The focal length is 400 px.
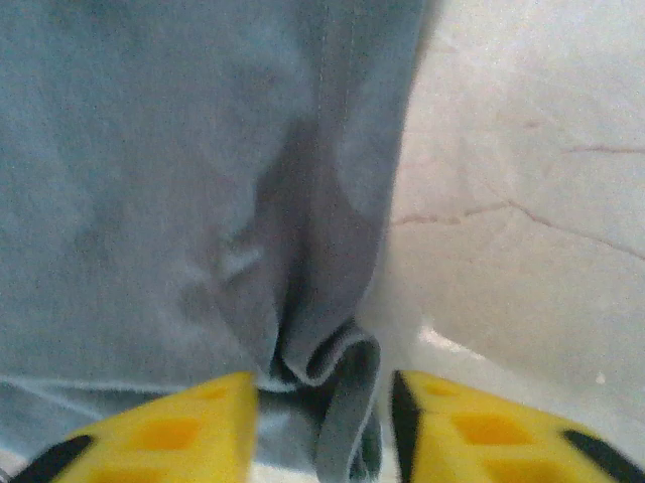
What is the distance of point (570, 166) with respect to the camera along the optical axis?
8.1 centimetres

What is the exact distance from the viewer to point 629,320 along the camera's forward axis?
8.3cm

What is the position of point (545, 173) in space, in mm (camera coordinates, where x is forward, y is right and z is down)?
(83, 48, -15)

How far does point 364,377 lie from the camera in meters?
0.105

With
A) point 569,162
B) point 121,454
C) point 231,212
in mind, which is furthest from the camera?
point 231,212

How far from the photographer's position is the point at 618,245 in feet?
0.264

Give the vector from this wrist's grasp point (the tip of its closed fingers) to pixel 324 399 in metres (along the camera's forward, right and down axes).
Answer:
(0.020, 0.000, 0.010)

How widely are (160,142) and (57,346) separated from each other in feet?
0.205

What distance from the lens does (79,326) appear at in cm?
10.7

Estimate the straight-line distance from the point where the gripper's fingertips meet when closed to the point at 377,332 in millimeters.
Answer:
28

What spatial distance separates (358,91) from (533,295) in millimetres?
63

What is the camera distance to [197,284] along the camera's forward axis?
0.103m

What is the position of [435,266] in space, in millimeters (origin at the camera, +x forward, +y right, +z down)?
(100, 30, 6)

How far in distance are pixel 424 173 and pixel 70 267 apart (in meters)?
0.096

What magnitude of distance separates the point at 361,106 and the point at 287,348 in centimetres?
6.5

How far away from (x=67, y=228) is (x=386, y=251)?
86 millimetres

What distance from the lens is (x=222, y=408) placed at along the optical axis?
0.073 meters

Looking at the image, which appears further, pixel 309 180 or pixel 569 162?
pixel 309 180

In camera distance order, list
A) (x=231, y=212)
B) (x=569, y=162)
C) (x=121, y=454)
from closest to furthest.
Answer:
(x=121, y=454)
(x=569, y=162)
(x=231, y=212)

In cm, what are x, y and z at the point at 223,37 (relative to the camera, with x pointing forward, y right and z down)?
(9.5, -2.3, -4.9)

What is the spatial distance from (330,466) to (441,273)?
0.059 m

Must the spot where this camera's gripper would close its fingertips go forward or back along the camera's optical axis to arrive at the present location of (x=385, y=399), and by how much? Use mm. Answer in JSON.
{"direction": "forward", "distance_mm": 26}

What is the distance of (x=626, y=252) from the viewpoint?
0.080 m

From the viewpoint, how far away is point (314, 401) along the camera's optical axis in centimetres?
11.3

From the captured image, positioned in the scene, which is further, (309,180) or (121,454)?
(309,180)

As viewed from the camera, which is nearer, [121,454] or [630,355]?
[121,454]

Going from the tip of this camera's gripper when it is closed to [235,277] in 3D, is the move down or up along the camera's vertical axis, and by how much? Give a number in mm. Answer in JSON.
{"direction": "up", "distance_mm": 26}
